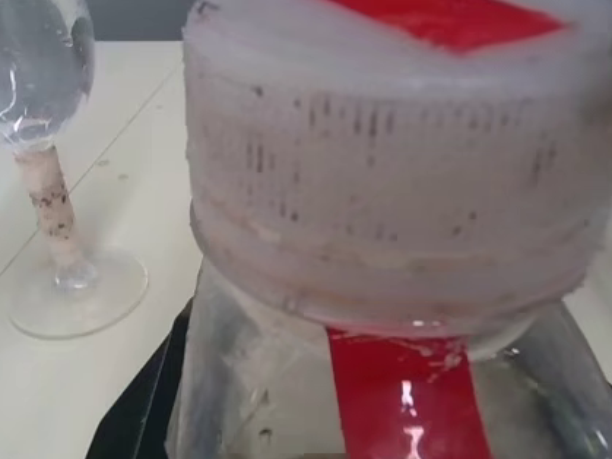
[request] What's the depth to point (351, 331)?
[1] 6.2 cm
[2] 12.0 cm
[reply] 1
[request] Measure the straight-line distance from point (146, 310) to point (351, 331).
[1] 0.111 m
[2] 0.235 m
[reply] 2
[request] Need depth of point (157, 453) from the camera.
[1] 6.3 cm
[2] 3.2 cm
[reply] 1
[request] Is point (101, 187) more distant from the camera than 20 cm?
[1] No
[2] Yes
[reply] 2
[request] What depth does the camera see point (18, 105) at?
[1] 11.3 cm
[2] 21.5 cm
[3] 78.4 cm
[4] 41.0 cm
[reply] 2
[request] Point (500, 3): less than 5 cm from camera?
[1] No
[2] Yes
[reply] 1
